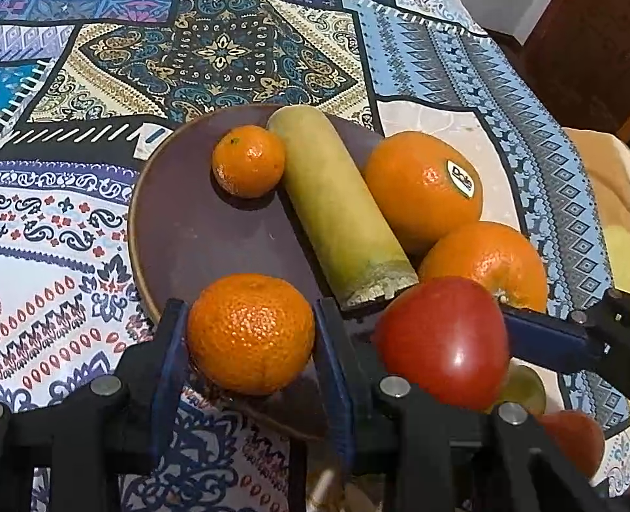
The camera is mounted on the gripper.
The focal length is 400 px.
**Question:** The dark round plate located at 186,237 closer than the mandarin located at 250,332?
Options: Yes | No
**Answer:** No

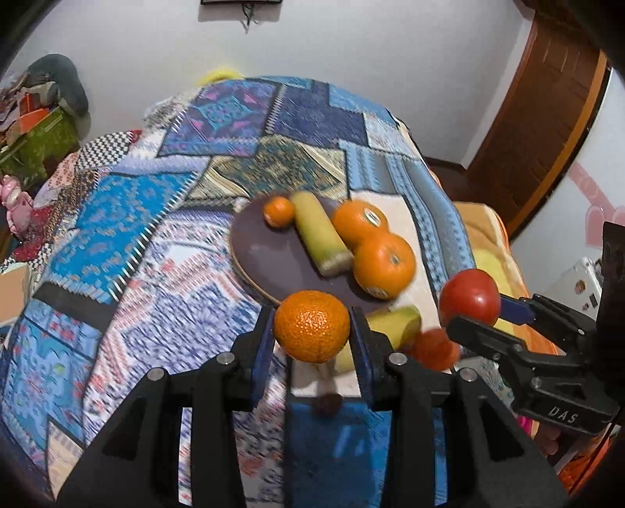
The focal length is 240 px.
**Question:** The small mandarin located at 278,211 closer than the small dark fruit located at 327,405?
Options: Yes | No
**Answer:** No

